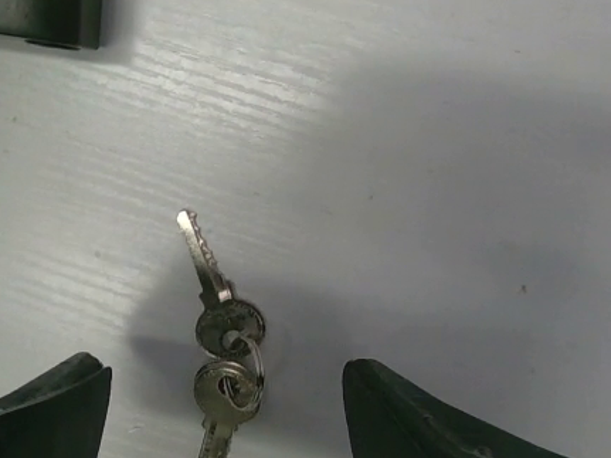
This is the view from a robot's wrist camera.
If we want the gripper closer to the black padlock seen at (36, 0), do we nudge it right or left? -> left
The key seen at (228, 392) is the destination. Which way should the black padlock seen at (36, 0) be pushed: left or right? -> right
For moving the black padlock seen at (36, 0) to the key seen at (228, 392), state the direction in the image: up or down. -> down
